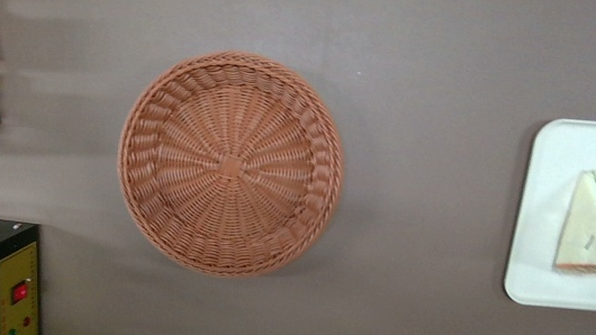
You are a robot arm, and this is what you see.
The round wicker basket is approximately 291 mm in width.
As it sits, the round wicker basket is 57 mm tall.
